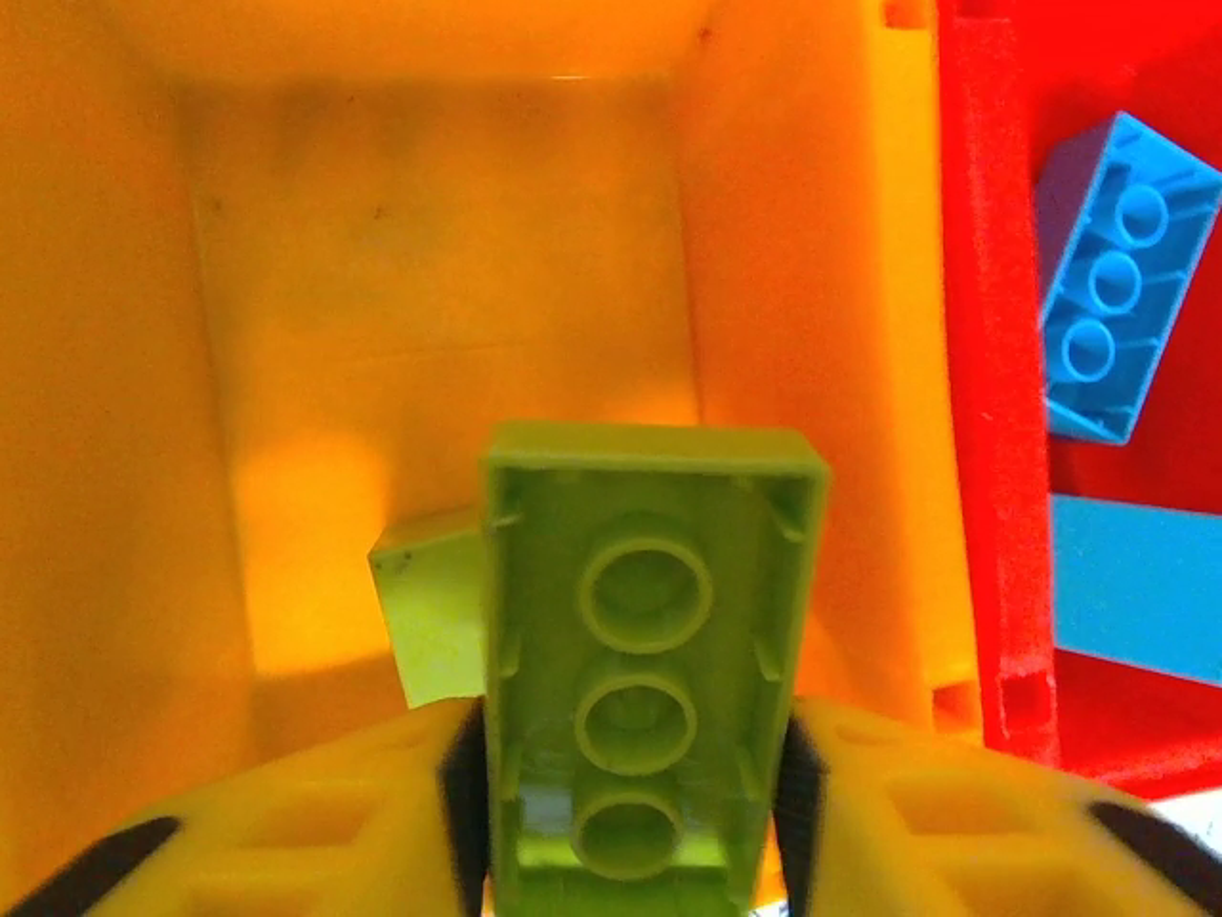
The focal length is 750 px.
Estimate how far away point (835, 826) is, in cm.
6.7
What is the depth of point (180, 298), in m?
0.128
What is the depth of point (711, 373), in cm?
15.5
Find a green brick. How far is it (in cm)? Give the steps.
Pixel: (652, 549)
Edges: (488, 669), (793, 676)
Size in pixels = sqrt((793 - 488)^2 + (676 - 669)^2) = 305 px
True size: about 3.1 cm
Distance = focal length * true size / size in pixels = 750 * 3.1 / 305 = 7.6 cm
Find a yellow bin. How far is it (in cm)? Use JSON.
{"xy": [319, 239], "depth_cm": 14.6}
